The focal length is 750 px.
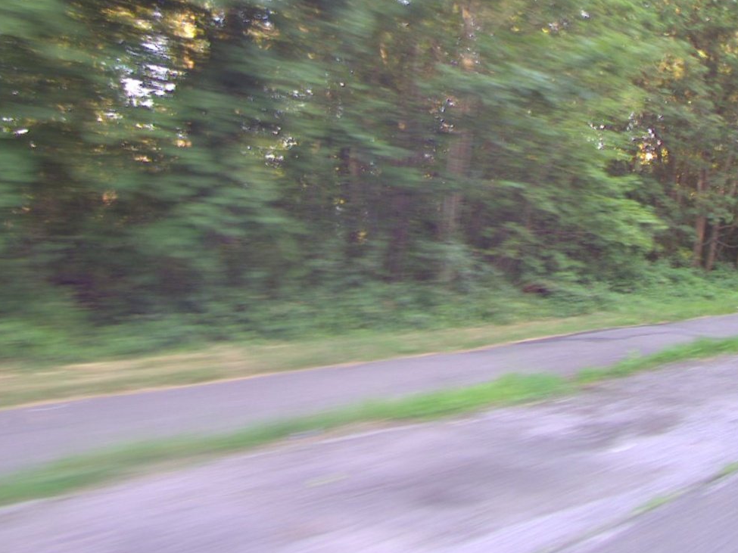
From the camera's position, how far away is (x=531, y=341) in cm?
1154

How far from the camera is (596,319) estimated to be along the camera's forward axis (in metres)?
14.3

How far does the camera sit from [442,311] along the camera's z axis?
42.0 feet

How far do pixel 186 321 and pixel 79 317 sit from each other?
1.58 meters

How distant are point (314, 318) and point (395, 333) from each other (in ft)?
4.15

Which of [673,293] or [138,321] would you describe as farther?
[673,293]

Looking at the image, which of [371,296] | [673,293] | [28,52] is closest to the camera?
[28,52]

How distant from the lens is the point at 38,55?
797 centimetres

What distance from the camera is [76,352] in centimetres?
860

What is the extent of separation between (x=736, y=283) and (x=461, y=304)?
11.9 m

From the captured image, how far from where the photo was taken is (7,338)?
8104 mm

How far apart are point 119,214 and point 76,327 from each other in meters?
2.60

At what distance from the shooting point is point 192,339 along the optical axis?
9640 mm

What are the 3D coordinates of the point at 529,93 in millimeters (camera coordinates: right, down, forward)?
(2688, -2962, 12605)

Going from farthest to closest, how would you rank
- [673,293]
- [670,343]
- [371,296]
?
[673,293]
[371,296]
[670,343]

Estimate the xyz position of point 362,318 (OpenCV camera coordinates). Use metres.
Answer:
(-0.10, 0.63, 12.03)

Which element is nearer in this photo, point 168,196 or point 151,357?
point 151,357

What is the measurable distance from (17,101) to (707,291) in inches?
695

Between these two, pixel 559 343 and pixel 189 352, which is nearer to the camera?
pixel 189 352

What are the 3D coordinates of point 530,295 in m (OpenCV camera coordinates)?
(3.44, 0.37, 16.24)

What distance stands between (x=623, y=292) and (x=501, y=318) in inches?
205

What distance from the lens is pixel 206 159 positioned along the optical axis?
937 cm

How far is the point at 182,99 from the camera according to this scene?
9.04m
